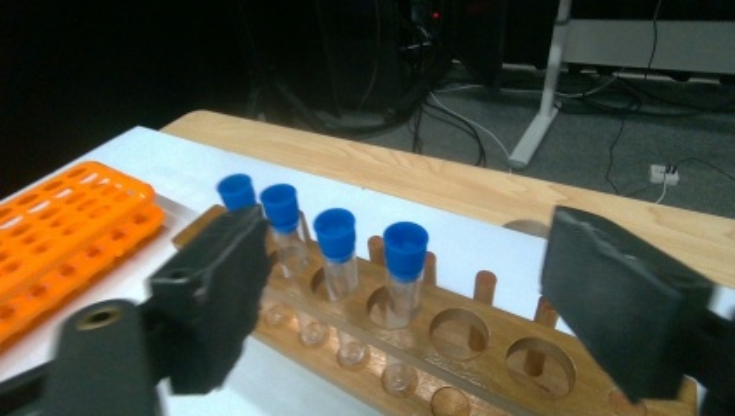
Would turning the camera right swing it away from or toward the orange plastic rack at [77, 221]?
away from
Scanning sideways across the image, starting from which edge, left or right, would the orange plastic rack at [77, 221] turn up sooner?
left
